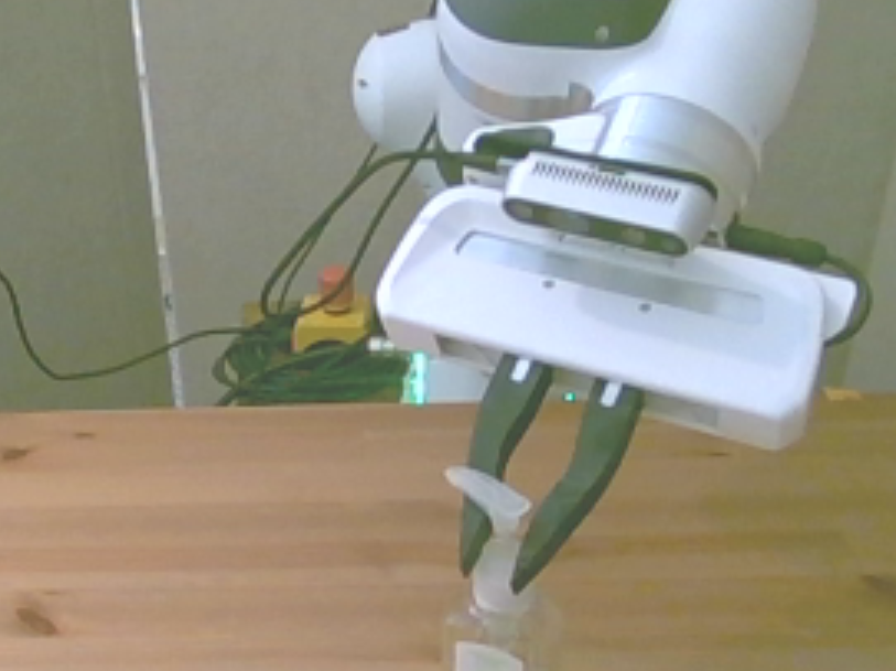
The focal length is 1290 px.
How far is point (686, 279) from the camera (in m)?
0.570
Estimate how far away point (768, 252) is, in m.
0.576
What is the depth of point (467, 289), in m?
0.595
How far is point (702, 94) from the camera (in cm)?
57.6
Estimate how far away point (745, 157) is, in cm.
57.9
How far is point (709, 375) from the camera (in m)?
0.546
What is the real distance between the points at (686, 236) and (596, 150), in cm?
5.5
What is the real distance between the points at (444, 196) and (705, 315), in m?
0.135
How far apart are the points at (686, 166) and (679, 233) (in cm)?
2.9
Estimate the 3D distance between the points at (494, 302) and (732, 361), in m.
0.108
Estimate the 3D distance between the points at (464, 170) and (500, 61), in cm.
5.4
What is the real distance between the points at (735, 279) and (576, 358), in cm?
7.5
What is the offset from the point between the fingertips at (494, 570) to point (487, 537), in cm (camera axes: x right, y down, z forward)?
-0.2, -1.4, 0.4
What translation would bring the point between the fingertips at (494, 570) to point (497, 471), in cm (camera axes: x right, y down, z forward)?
0.2, -4.3, 0.6
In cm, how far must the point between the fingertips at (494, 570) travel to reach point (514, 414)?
7.0
